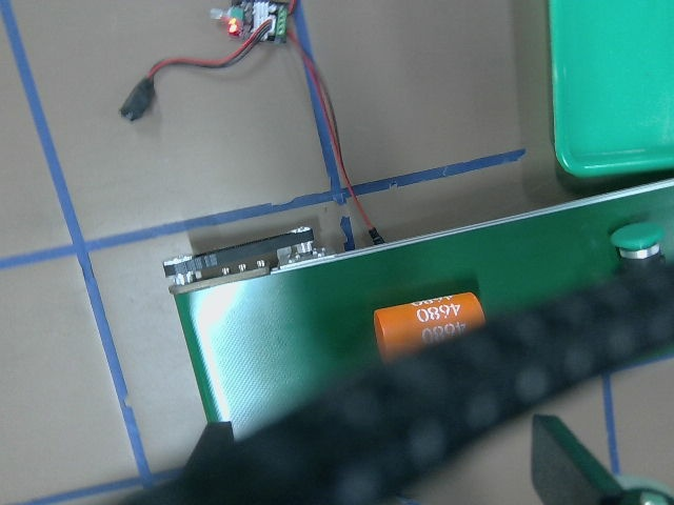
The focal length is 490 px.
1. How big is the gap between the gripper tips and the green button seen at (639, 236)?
353 mm
